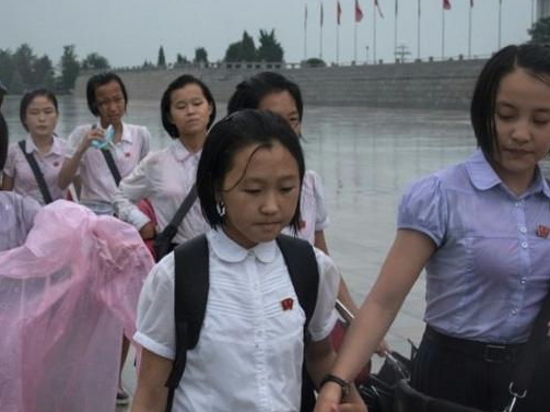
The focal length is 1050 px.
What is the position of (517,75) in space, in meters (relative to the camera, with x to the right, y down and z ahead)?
(0.49, -0.27, 2.13)

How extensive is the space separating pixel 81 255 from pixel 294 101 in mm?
825

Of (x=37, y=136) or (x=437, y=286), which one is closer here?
(x=437, y=286)

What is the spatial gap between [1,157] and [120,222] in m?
0.41

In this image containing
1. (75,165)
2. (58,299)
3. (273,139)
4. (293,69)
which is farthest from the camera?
(293,69)

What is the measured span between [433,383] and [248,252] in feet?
1.62

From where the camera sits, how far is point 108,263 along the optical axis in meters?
3.22

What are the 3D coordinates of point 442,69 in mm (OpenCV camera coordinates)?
(7712, -6301, 48305)

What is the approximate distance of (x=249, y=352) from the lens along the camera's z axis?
206 cm

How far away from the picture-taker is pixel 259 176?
6.68 feet

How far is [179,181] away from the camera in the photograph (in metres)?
3.99

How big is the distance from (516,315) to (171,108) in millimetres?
2220

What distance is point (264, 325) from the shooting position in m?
2.07

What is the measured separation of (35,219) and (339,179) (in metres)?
11.6

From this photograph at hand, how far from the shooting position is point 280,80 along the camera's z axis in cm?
332

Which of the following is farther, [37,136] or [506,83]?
[37,136]

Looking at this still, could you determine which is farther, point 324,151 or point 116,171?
point 324,151

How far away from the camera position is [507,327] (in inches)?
84.8

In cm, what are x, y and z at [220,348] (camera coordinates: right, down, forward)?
(-11, 28, 205)

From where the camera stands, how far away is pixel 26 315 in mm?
2990

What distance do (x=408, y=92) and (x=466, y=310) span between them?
158ft

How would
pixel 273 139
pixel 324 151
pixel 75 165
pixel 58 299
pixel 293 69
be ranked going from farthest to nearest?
pixel 293 69
pixel 324 151
pixel 75 165
pixel 58 299
pixel 273 139

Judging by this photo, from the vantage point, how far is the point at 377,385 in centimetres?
242
